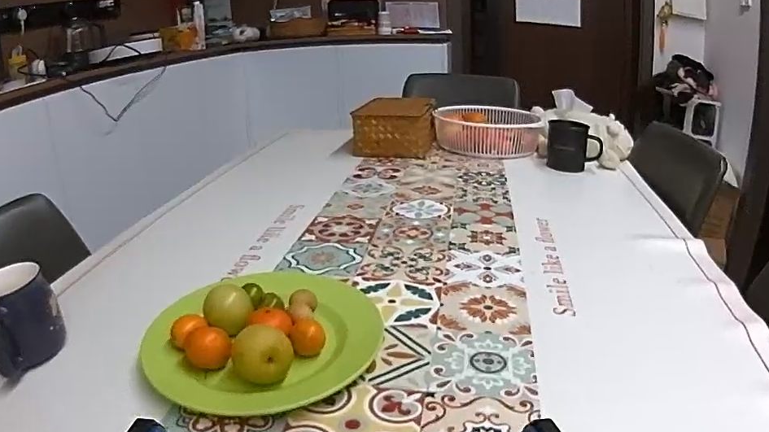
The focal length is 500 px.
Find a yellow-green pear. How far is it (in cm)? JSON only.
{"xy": [263, 352], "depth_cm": 37.8}
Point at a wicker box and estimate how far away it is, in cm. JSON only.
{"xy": [391, 126], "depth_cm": 99.1}
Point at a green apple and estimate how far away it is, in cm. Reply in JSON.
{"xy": [229, 309], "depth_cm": 44.5}
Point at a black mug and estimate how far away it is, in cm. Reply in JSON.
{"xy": [571, 145], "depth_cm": 88.6}
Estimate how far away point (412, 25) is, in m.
2.027
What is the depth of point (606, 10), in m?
1.923
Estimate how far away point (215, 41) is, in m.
1.934
